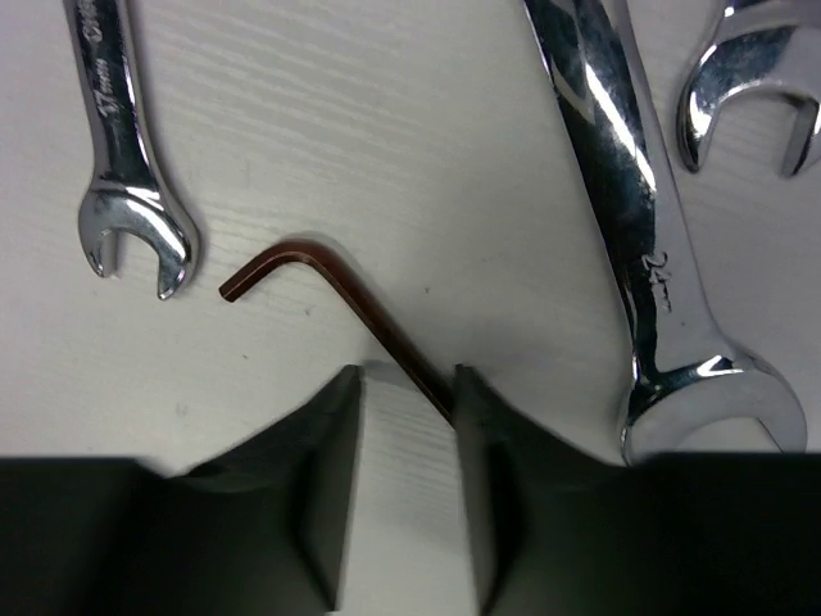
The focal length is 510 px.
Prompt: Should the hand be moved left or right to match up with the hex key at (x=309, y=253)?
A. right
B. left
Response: B.

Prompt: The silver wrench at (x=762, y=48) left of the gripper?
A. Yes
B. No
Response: B.

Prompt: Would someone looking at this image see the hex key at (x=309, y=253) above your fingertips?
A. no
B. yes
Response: B.

